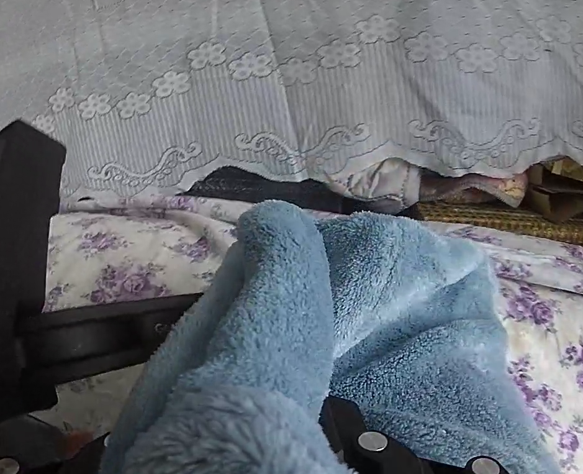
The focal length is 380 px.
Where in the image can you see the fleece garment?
[275, 348]

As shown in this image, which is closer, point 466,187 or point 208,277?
point 208,277

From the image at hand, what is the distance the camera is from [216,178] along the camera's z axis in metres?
0.537

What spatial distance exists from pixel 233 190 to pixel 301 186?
9.5cm

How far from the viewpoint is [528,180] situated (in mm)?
484

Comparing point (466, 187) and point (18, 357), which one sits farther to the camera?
point (466, 187)

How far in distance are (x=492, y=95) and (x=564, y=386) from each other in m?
0.342

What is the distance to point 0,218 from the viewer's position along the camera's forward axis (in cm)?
9.6

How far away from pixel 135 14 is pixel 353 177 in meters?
0.382

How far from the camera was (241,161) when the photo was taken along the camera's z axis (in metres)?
0.523

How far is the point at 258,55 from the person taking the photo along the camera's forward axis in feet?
1.521

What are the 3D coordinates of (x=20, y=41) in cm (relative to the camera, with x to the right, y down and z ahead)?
(-41.9, -33.4, 44.3)

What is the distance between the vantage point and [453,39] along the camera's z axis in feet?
1.291

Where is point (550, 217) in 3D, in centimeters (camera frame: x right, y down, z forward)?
(37.2, -3.7, 45.7)

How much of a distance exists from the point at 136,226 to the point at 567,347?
0.453 metres

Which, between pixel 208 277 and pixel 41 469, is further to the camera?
pixel 208 277

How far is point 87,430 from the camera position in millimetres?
198

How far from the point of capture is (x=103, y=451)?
2.58 inches
